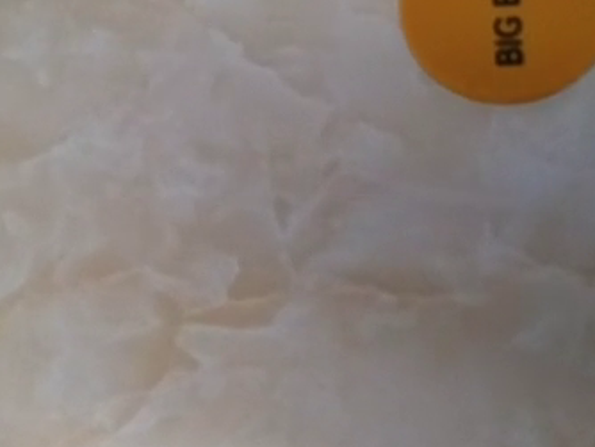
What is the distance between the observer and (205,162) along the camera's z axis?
0.214 meters

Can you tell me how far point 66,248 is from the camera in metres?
0.219

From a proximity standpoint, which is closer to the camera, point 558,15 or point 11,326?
point 558,15

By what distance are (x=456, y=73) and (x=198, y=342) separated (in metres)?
0.085

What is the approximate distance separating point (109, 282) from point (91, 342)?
0.050 feet

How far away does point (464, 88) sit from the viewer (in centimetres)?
20.1

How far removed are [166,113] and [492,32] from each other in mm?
79

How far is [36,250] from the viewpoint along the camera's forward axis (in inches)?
8.69

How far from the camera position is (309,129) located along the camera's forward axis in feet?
0.687

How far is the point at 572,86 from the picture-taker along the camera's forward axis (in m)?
0.197

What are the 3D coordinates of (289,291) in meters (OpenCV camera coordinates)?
(-0.002, 0.015, 0.205)

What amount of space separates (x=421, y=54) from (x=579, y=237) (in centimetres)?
5.4

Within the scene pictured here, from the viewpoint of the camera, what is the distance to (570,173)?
0.640 feet

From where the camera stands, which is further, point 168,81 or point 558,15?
point 168,81

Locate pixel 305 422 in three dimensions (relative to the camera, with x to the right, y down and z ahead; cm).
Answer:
(0.2, 4.4, 20.1)

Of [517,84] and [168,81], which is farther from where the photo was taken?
[168,81]

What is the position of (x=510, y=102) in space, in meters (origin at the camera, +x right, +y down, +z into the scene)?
(0.047, -0.027, 0.199)

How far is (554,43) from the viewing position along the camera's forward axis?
19.7 centimetres

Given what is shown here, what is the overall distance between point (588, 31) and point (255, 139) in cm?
8.0

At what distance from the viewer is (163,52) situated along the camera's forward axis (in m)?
0.220
